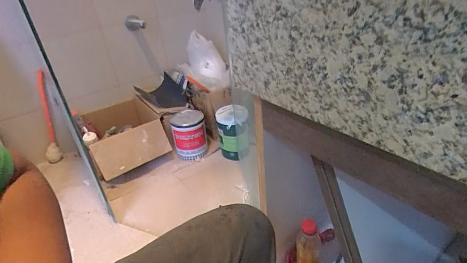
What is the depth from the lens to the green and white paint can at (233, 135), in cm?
137.6
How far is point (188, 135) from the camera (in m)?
1.358
